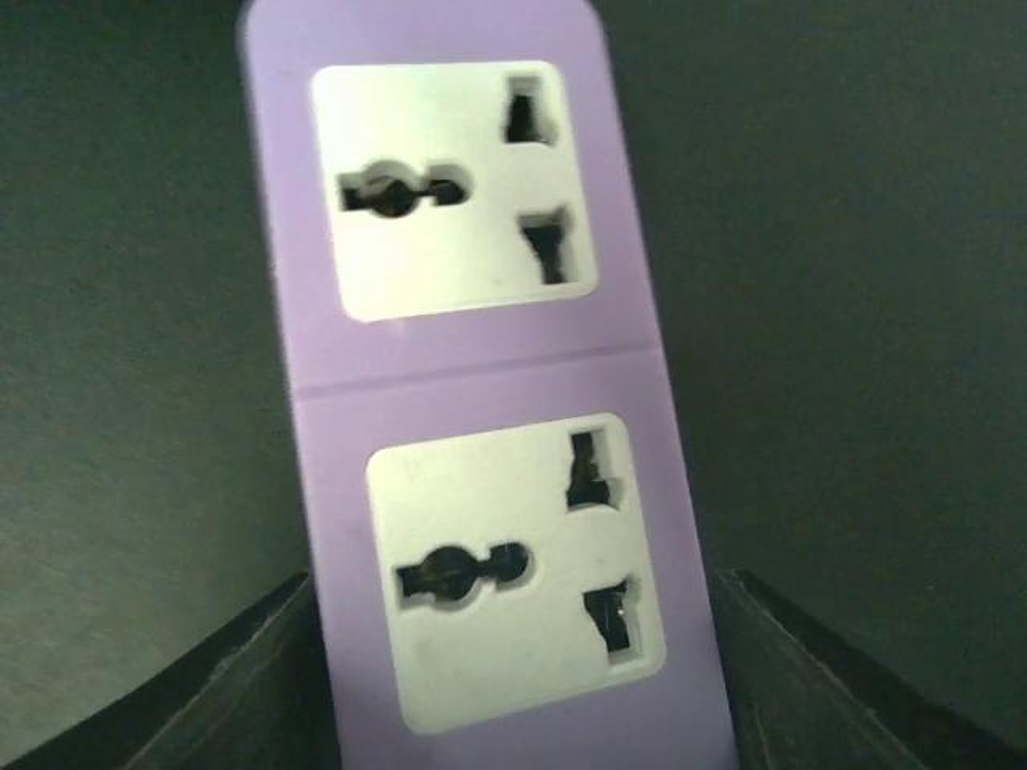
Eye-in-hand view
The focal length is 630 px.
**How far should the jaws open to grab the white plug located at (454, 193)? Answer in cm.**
Looks like 3.4 centimetres.

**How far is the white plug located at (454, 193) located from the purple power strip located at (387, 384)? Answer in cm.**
About 2.8 centimetres.

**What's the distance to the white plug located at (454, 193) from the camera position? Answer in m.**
That's 0.084 metres.

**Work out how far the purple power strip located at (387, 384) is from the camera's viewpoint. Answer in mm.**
Roughly 77 millimetres from the viewpoint.

